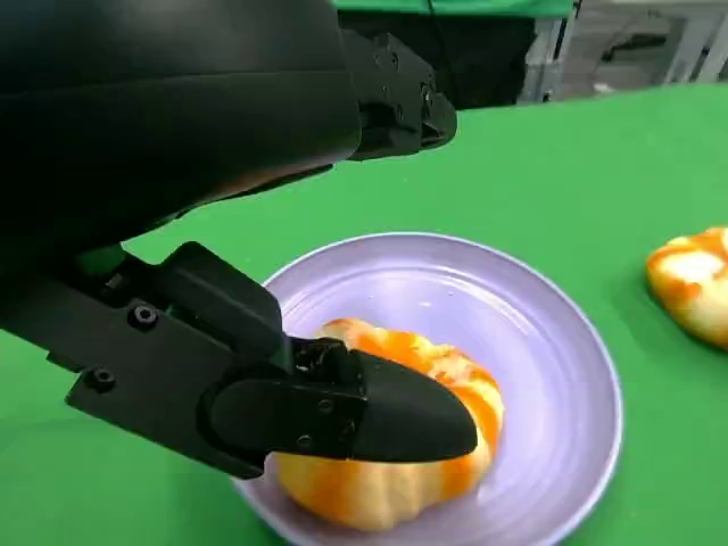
Question: Along the viewing direction, how far away is the bread at (398, 479)?
Answer: 16.6 centimetres

Question: I want the one farther from the camera, the plate at (546, 308) or the spot at (622, 113).
Answer: the spot at (622, 113)

Question: What's the as-the-crow-flies distance from the bread at (398, 479) to the plate at (546, 308)?
Answer: 13.8 centimetres

Question: For this image, is the camera closer to the spot at (691, 390) or not, when compared with the spot at (198, 303)? Return a boolean.
Answer: false

Question: How much distance separates the camera from the spot at (523, 80)?
Answer: 81.7 centimetres

Question: Estimate depth: the spot at (510, 104).
Answer: 84.5 centimetres

Question: Which sits closer to the camera, the spot at (679, 213) or the spot at (329, 523), in this frame?
Answer: the spot at (329, 523)

